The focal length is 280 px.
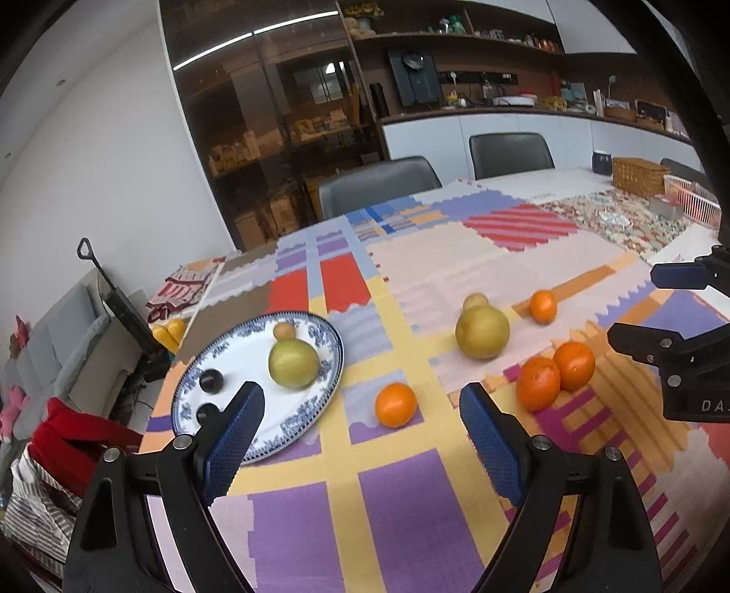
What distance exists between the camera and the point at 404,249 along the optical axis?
0.458 meters

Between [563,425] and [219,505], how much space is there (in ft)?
0.941

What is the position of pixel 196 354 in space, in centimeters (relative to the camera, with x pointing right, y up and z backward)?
(-24.7, -6.6, -36.5)

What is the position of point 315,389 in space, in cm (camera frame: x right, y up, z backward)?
(-4.3, -7.3, -25.0)

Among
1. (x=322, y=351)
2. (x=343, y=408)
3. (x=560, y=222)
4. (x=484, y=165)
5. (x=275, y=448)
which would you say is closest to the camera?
(x=275, y=448)

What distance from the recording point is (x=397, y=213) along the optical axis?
2.076 feet

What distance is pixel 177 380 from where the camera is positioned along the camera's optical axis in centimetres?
32.2

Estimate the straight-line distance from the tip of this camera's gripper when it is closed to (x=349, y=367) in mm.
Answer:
147

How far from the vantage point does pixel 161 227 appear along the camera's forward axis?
1.370 m

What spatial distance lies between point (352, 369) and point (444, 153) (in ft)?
4.090

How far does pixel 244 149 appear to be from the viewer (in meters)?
1.127

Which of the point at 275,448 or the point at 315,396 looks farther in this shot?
the point at 315,396

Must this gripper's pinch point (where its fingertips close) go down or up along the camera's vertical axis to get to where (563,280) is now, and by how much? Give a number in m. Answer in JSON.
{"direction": "up", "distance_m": 0.072}

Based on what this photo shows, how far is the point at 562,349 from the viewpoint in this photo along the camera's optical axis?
0.598ft

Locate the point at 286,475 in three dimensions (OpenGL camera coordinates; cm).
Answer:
(-6.1, -13.3, -19.3)

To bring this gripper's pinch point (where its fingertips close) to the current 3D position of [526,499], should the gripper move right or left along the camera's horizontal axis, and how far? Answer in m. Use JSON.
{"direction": "right", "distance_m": 0.040}

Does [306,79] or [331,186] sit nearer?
[331,186]

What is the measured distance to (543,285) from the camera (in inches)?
11.52

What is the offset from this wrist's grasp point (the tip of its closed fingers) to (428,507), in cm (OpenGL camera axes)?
(4.4, -9.6, -1.9)

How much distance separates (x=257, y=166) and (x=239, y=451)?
1480 mm

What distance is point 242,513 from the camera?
16.6 centimetres

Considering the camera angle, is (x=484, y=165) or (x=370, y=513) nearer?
(x=370, y=513)

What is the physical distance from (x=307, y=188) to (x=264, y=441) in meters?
1.241

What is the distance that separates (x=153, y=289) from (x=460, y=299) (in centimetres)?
199.1

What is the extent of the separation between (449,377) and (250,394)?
0.598 ft

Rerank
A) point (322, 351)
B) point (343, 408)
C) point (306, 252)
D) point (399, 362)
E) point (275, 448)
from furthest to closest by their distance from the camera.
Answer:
1. point (306, 252)
2. point (322, 351)
3. point (399, 362)
4. point (343, 408)
5. point (275, 448)

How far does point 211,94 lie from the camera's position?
898 mm
